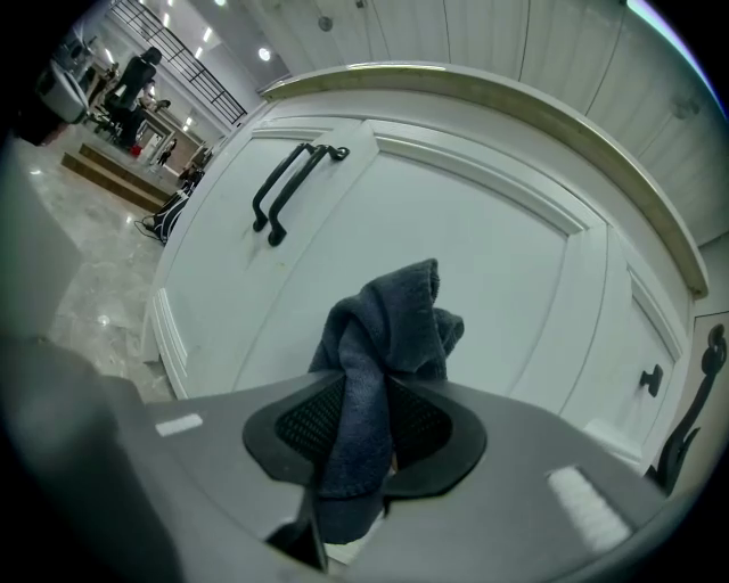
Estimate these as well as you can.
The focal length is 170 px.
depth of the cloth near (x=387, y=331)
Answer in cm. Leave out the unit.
9.8
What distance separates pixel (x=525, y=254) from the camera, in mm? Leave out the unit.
96
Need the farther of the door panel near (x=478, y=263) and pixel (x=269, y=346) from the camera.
pixel (x=269, y=346)
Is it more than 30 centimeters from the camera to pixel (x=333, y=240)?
no
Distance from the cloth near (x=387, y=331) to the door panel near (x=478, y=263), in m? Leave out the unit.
0.076
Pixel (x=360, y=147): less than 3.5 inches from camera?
no
